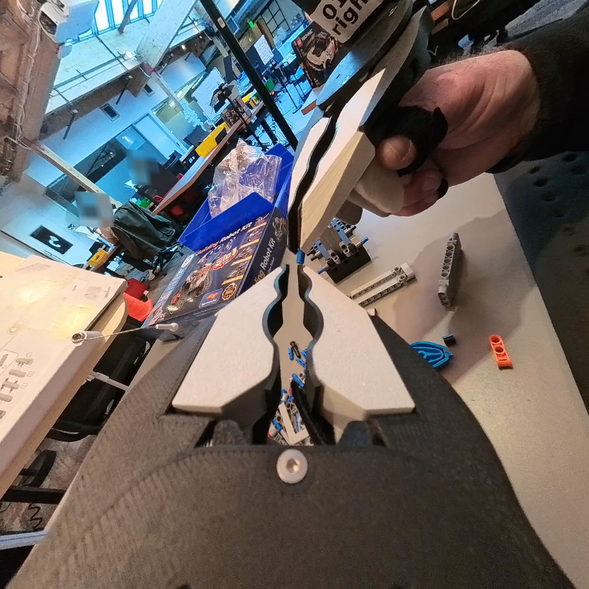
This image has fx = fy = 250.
- closer to camera: the surface at <26, 272> or the surface at <313, 28>?
- The surface at <26, 272>.
- From where this photo was taken, how far away is the surface at <460, 47>? Round it. Say it as you would aloud.
- Fifty-two inches.
- distance from camera to the surface at <48, 286>? Round it. Say it as you would aloud.
- Eleven inches.
- Camera-to-surface at <298, 84> range? Round it. Say it as you would aloud.
- One hundred eighty-nine inches.
- Which of the surface at <450, 315> and the surface at <439, 406> is the camera farther from?
- The surface at <450, 315>.
- Please estimate how far the surface at <439, 406> lies from the surface at <460, 47>. Round it. Say it as you would aloud.
- Eighty inches.
- Find the real distance, not the image one, between the surface at <450, 315> and the surface at <26, 272>. Round it. Say it as you would aloud.
- Eighteen inches.
